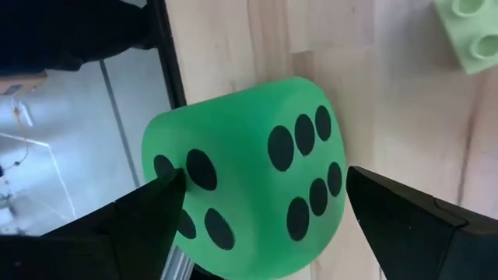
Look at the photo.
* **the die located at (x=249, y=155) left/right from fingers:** 1 centimetre left
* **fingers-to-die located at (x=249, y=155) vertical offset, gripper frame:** 2 centimetres up
